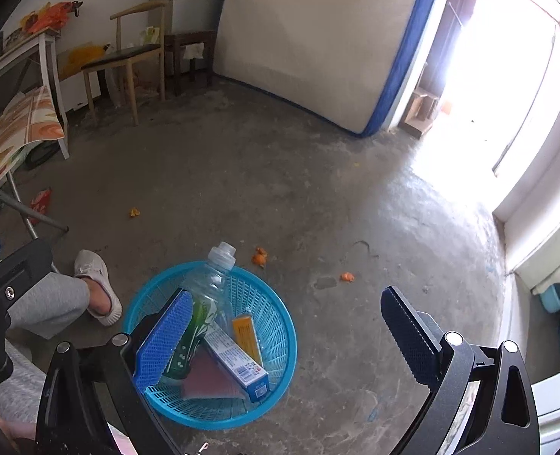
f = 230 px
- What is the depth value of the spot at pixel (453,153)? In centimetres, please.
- 142.7 cm
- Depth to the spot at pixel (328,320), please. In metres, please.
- 0.540 m
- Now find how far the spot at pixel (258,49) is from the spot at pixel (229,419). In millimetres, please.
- 1748 mm
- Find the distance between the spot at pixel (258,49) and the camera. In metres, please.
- 1.220 m
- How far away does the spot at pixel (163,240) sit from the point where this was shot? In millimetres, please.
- 617 mm
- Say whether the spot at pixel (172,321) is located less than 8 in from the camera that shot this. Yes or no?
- yes
